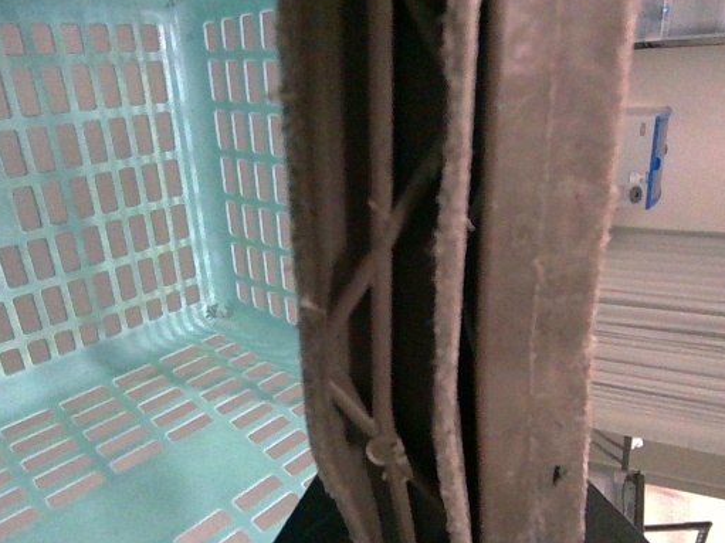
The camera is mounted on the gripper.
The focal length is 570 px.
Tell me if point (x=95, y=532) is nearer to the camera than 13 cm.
No
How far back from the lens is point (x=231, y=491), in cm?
26.8 cm
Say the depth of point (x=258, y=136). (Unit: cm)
32.4 cm
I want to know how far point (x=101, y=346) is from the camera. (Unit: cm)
33.7 cm
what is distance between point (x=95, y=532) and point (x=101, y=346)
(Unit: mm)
120 mm
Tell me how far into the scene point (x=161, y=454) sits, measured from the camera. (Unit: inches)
11.4 in
